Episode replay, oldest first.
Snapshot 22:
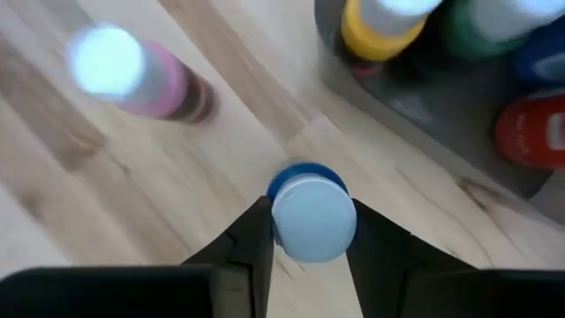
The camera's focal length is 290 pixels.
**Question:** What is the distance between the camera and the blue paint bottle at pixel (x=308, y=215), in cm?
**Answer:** 9.0 cm

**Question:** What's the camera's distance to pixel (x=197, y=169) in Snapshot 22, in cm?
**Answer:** 20.7 cm

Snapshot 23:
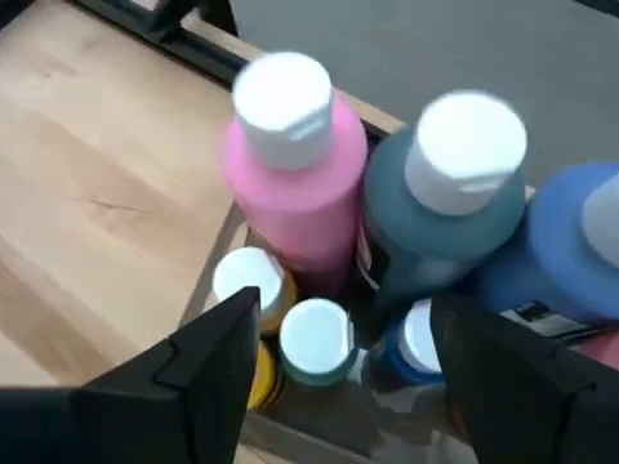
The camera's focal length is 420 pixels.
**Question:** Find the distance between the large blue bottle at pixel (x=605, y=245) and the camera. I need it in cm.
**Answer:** 11.1 cm

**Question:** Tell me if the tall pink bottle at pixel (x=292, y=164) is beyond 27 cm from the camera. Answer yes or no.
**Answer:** no

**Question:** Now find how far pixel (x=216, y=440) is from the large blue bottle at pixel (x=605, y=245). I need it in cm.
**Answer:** 10.7 cm

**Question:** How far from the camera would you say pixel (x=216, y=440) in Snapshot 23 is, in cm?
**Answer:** 7.3 cm

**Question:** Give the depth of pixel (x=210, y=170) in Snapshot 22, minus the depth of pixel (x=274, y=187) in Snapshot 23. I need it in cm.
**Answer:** 7.3 cm

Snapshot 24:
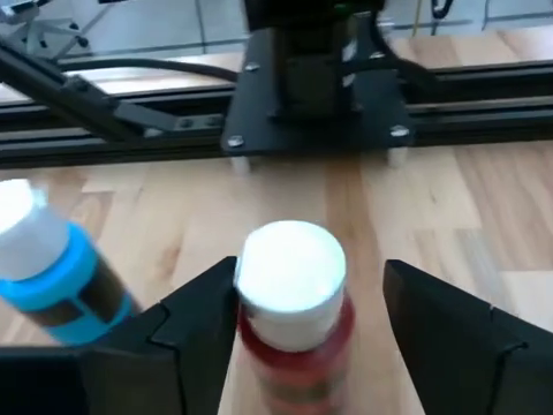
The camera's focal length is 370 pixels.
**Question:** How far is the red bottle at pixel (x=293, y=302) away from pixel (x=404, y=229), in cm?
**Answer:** 14.6 cm

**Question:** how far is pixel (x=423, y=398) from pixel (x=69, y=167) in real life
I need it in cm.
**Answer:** 29.7 cm

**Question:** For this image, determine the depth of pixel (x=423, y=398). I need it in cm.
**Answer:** 8.4 cm

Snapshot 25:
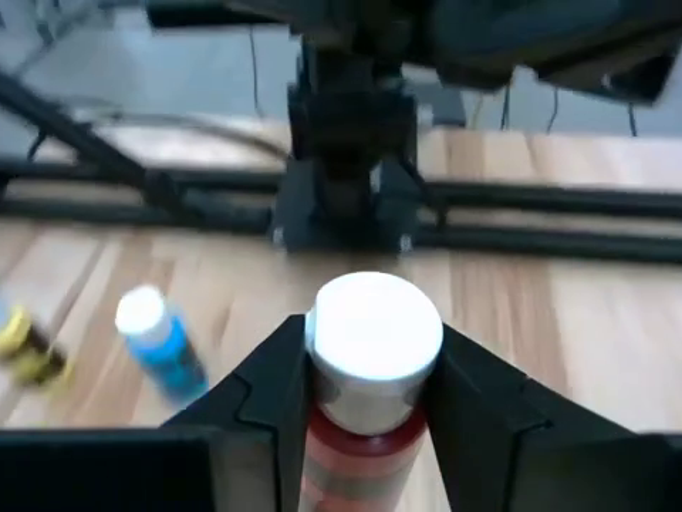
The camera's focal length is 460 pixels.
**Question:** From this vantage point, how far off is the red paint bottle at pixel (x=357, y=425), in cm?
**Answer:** 9.1 cm

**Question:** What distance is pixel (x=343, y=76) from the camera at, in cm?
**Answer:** 28.1 cm

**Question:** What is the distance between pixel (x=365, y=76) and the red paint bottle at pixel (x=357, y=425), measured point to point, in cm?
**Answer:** 24.3 cm

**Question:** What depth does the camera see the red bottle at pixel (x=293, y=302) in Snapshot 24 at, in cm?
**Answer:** 8.2 cm

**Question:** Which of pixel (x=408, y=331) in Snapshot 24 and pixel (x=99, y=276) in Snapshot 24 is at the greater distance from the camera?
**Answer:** pixel (x=99, y=276) in Snapshot 24

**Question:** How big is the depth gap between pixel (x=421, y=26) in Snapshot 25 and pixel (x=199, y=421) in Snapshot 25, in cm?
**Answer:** 10.4 cm

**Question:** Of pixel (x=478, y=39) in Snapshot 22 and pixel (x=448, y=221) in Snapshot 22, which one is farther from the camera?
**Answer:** pixel (x=448, y=221) in Snapshot 22

